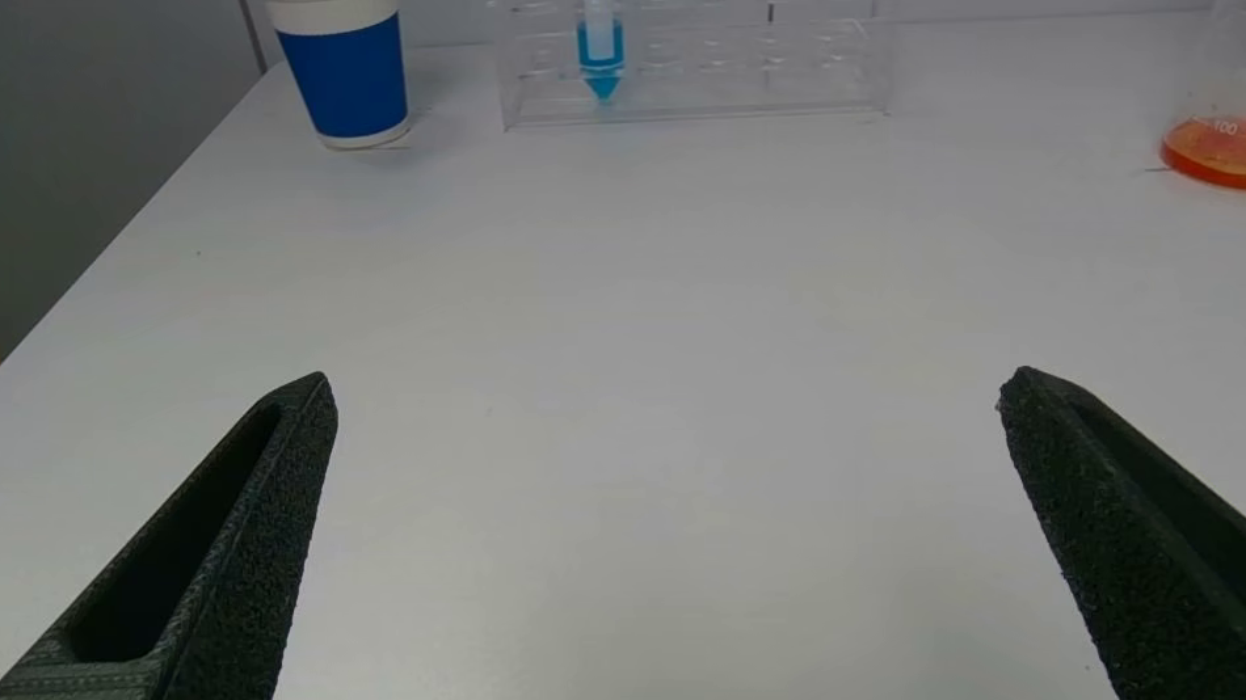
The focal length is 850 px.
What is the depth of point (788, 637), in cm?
24.4
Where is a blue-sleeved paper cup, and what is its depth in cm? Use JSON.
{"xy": [337, 25], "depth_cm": 46.4}
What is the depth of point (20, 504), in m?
0.30
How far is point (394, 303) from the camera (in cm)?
38.6
